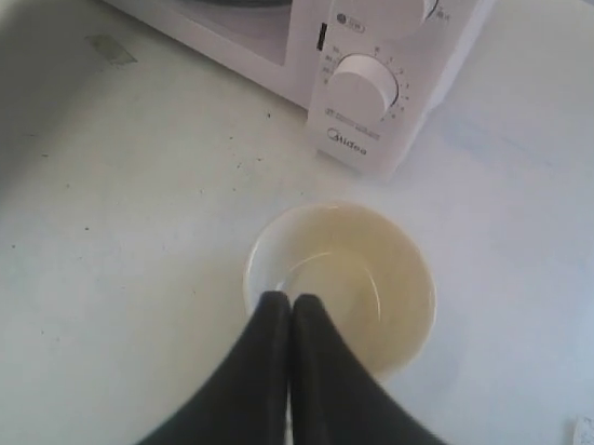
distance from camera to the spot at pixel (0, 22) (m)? About 0.507 m
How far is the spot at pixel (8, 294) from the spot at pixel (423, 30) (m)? About 0.329 m
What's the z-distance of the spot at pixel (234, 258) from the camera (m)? About 0.413 m
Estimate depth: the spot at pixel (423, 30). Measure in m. About 0.301 m
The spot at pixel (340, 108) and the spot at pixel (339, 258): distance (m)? About 0.113 m
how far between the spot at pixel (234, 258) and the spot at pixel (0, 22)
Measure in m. About 0.336 m
